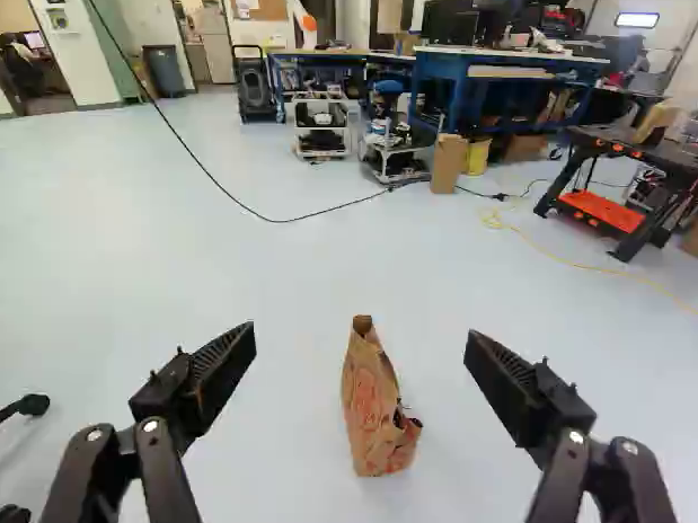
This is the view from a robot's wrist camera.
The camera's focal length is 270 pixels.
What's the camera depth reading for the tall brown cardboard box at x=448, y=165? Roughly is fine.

7 feet or so.

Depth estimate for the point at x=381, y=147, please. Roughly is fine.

The depth is 8 feet.

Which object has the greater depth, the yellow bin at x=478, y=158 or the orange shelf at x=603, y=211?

The yellow bin sits farther back.

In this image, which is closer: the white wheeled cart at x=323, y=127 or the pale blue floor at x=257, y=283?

The nearer one is the pale blue floor.

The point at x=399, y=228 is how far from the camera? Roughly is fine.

Close to 6 feet.

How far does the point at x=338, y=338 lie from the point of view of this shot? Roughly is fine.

It's roughly 4 feet from the lens.

